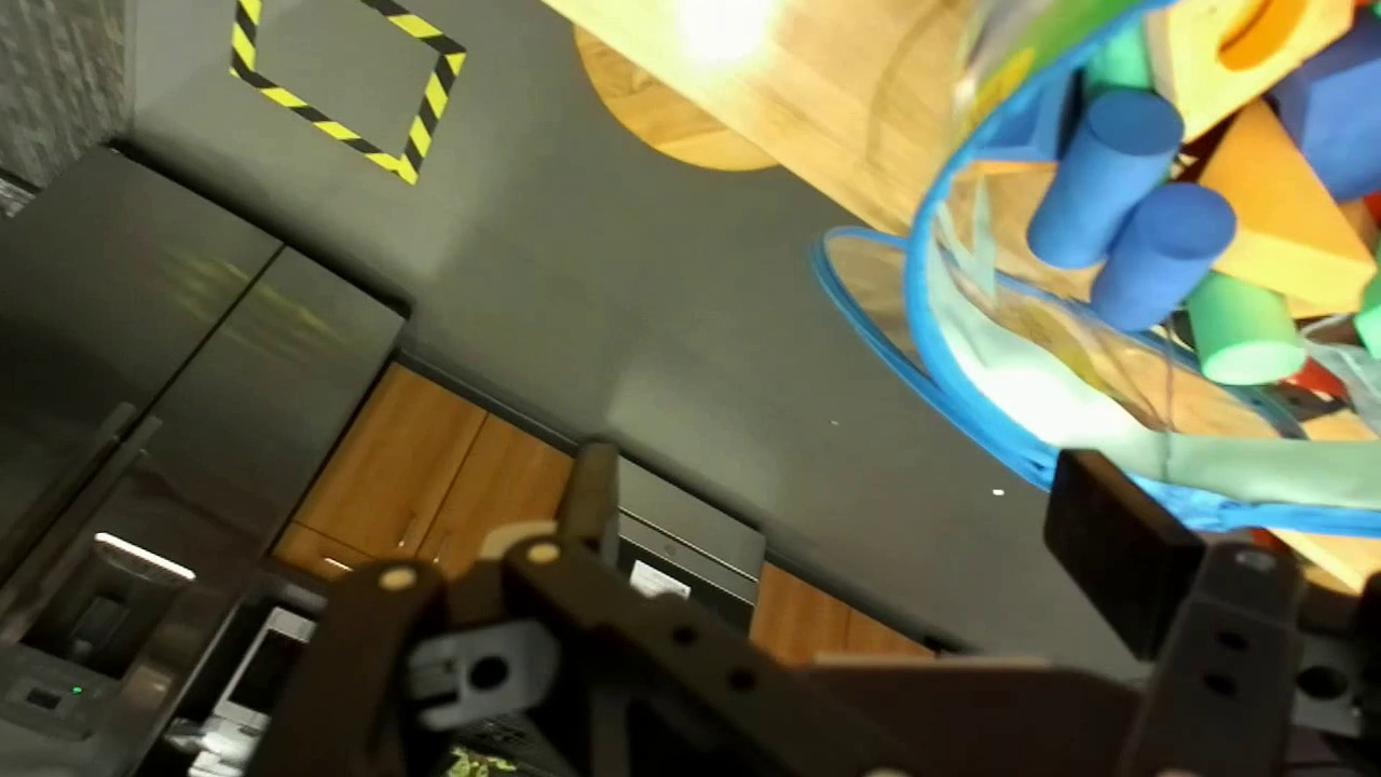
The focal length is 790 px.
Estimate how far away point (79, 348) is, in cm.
190.7
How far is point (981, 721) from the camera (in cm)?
8.6
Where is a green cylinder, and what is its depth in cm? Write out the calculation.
Pixel: (1241, 328)
Edge pixels: (1234, 278), (1258, 386)
Span in pixels = sqrt((1258 - 1234)^2 + (386 - 278)^2) = 111 px
Actual span: about 5.1 cm
Distance = focal length * actual span / span in pixels = 790 * 5.1 / 111 = 36.3 cm
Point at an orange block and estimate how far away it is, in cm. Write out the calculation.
Pixel: (1279, 217)
Edge pixels: (1214, 149), (1333, 313)
Span in pixels = sqrt((1333 - 1214)^2 + (313 - 149)^2) = 203 px
Actual span: about 8.9 cm
Distance = focal length * actual span / span in pixels = 790 * 8.9 / 203 = 34.6 cm
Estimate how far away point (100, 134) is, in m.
2.081
